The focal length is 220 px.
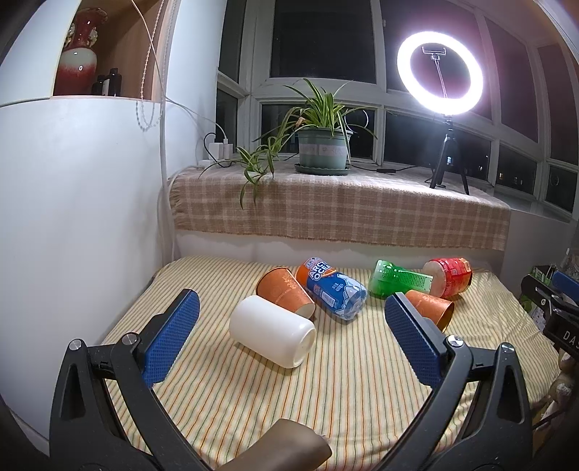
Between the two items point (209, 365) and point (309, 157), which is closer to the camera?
point (209, 365)

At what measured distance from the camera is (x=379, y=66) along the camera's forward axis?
2.985 ft

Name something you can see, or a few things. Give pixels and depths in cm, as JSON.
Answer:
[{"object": "plaid-covered sill", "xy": [344, 214], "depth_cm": 46.9}, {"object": "blue Arctic Ocean bottle", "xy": [335, 288], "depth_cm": 33.8}, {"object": "white cup", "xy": [271, 330], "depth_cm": 24.3}, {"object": "potted plant", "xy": [322, 145], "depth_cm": 51.4}, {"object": "orange paper cup", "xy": [284, 292], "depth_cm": 32.8}]

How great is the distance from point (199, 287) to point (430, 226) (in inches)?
20.83

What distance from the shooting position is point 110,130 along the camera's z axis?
287 mm

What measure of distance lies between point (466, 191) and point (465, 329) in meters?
0.370

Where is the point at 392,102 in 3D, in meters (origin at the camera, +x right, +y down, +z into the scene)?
(0.559, -0.692, 0.981)

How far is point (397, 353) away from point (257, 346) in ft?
0.667

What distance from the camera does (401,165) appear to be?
112.2 centimetres

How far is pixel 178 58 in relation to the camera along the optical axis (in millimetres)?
415

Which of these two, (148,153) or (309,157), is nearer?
(148,153)

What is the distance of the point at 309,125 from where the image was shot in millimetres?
481

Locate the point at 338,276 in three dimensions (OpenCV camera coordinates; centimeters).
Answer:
(7.9, 7.8, 35.6)

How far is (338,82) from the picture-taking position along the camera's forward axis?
981mm

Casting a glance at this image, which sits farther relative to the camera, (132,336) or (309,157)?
(309,157)

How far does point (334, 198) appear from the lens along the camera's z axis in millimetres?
459

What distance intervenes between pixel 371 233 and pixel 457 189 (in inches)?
13.59

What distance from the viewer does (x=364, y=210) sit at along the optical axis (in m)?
0.459
